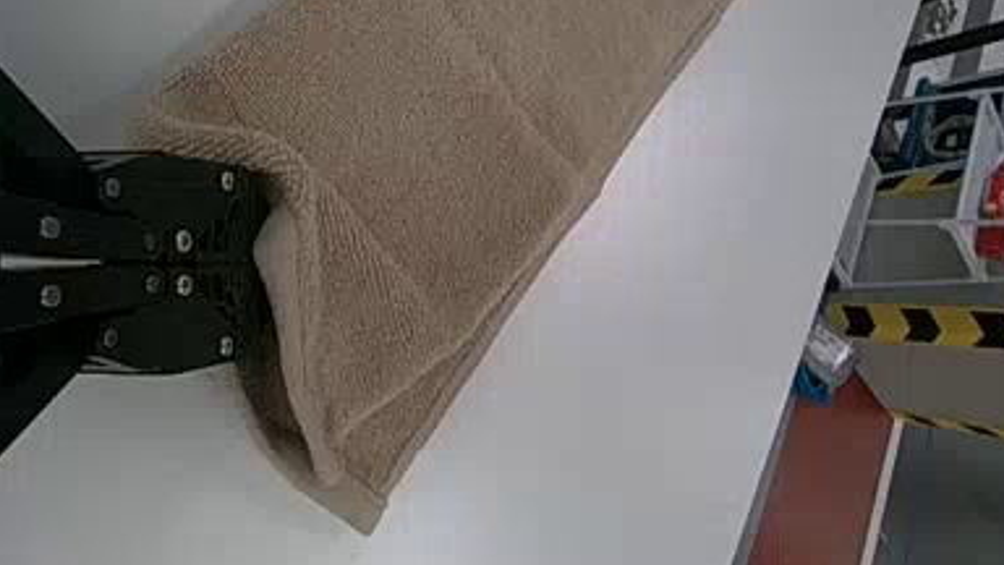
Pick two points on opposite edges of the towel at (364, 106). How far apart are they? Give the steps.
Actual size ≈ 17.1 cm
Endpoints: (246, 26), (560, 239)
Apparent size = sqrt((560 - 246)^2 + (239 - 26)^2) = 379 px
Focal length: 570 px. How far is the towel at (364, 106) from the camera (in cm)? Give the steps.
Depth = focal length * actual size / apparent size = 570 * 17.1 / 379 = 25.7 cm
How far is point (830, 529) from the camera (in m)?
2.182
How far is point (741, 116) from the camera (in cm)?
40.7
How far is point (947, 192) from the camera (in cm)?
209.9
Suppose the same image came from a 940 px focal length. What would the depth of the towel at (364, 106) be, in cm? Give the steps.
Depth = focal length * actual size / apparent size = 940 * 17.1 / 379 = 42.4 cm
